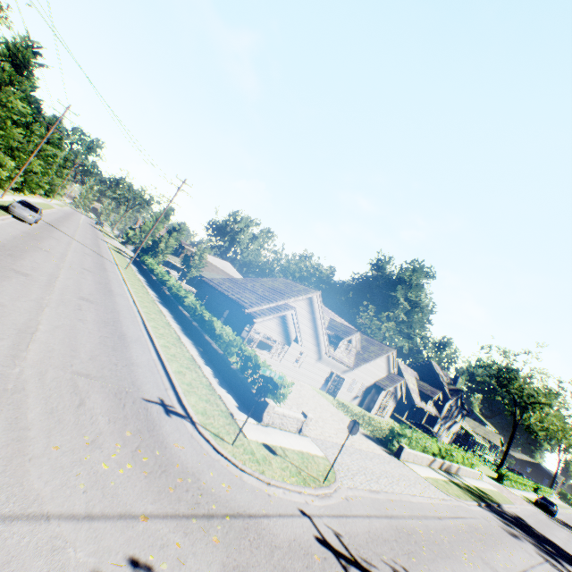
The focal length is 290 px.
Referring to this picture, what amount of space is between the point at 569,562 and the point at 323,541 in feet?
80.7

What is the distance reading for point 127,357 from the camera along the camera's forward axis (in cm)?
1060

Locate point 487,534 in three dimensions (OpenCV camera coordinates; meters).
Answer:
(10.38, 12.78, 14.73)

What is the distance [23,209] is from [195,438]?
27074mm

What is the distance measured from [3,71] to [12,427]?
28.2 metres

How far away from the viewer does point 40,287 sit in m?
12.3

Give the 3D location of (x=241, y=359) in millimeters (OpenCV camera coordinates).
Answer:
(-2372, 3954, 15336)

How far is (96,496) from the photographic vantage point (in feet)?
15.6

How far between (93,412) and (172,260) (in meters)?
54.4

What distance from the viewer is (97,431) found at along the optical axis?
243 inches

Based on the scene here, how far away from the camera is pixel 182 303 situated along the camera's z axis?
2455cm

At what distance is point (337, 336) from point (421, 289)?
54627 mm

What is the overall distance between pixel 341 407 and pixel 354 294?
5168cm

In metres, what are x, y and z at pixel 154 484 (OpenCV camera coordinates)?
(-2.61, 3.94, 5.66)

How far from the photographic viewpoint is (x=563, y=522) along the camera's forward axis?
1494 inches

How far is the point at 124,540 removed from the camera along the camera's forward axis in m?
4.35

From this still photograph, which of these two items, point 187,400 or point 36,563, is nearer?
point 36,563

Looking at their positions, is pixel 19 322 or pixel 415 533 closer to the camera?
pixel 19 322

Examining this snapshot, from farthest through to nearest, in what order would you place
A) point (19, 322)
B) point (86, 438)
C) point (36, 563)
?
point (19, 322), point (86, 438), point (36, 563)

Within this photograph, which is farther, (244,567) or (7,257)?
(7,257)

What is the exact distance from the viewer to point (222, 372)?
48.3 ft

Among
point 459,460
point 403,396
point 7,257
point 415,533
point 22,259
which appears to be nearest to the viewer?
point 415,533

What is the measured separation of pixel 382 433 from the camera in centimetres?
2447
